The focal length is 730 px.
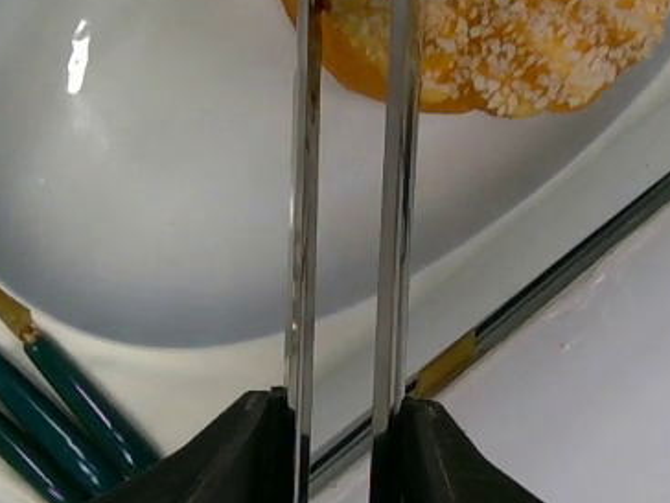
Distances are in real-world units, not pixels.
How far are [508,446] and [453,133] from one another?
0.16 metres

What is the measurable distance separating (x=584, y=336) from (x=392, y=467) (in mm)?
238

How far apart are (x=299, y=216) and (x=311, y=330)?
44mm

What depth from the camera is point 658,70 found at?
0.29 m

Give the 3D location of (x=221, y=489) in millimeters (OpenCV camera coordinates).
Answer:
(-16, 33, 99)

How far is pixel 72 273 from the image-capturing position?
0.836 ft

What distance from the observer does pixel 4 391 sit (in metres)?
0.27

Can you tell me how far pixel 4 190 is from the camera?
0.24m

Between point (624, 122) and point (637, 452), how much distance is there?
17.5 cm

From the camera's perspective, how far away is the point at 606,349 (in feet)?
1.15

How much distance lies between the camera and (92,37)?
0.839ft

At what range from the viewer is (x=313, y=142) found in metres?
0.27

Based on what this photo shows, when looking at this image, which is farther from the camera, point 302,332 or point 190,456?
point 302,332

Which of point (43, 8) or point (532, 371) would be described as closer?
point (43, 8)

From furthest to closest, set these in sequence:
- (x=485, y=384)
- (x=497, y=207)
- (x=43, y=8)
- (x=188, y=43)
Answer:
(x=485, y=384), (x=497, y=207), (x=188, y=43), (x=43, y=8)

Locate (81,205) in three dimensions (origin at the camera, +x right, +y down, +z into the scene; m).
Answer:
(-0.088, -0.016, 0.260)

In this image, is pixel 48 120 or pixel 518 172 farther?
pixel 518 172

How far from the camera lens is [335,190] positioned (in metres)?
0.29

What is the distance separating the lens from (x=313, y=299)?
0.28 m

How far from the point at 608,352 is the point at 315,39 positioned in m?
0.22

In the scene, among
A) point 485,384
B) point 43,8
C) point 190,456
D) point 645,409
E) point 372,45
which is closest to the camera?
point 190,456

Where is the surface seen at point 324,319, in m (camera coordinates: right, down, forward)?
(-0.004, 0.027, 0.281)

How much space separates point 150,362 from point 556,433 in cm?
20.4
